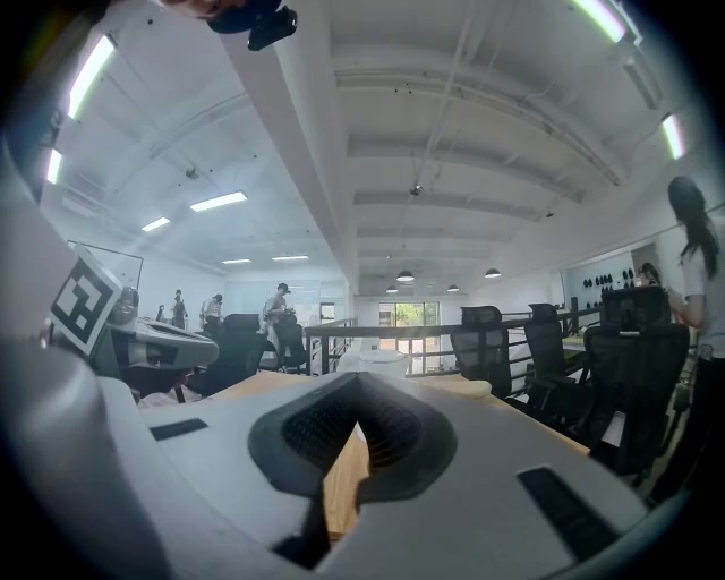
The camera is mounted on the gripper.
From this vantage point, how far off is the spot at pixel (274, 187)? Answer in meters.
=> 3.130 meters
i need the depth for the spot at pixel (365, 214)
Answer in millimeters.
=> 4337 millimeters
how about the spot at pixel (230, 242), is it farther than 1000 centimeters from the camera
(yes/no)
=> no
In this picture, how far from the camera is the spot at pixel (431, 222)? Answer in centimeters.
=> 459.2 centimeters
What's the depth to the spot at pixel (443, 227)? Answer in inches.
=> 187.4 inches
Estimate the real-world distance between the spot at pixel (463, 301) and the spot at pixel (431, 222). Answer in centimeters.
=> 340.7 centimeters
